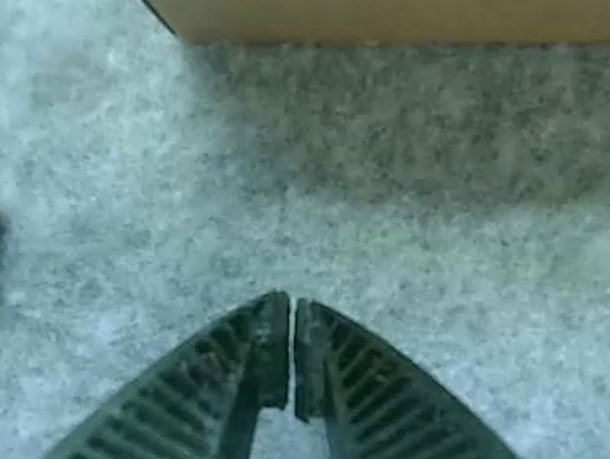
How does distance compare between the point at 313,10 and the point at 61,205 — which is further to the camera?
the point at 61,205

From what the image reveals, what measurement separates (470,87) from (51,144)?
8.3 cm

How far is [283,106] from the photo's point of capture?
0.14 m

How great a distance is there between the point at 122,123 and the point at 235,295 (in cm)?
4.1

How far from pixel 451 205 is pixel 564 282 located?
2.5 cm

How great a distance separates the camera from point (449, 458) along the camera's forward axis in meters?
0.09

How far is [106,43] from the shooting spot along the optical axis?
14.6 centimetres

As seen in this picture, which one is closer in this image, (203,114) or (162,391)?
(162,391)

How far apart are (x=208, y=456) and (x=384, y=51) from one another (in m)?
0.08

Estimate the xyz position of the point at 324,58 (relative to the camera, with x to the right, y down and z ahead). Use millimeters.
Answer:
(4, -34, 141)

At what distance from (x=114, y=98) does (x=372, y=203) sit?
56 mm

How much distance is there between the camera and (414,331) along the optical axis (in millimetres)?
135

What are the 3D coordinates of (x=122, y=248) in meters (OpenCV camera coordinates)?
(-0.035, 0.004, 0.142)

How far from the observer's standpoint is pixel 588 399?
0.431 ft

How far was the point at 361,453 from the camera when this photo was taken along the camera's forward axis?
93mm

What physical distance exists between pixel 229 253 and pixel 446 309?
0.140ft

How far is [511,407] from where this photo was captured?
13.3 cm

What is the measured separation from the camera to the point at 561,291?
0.13 m

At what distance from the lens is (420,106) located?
0.14 metres

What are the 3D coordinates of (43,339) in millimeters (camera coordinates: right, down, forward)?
(-49, 21, 142)
